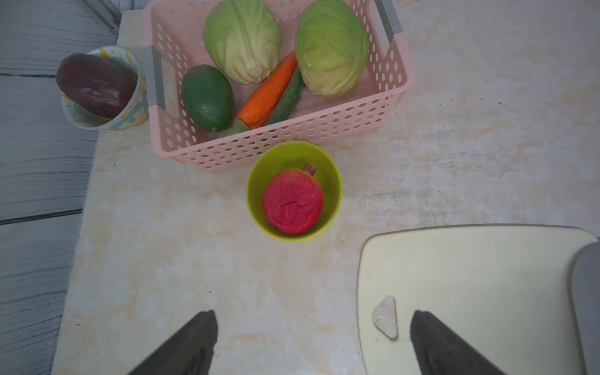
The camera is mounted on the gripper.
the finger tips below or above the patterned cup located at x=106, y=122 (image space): below
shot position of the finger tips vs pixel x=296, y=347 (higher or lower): higher
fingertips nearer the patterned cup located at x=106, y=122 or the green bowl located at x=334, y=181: the green bowl
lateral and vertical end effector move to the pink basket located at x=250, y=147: 6.8 centimetres left and 2.0 centimetres up
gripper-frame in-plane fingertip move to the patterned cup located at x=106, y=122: 28.2 centimetres left and 4.0 centimetres up
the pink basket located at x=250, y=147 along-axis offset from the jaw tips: 19.5 centimetres
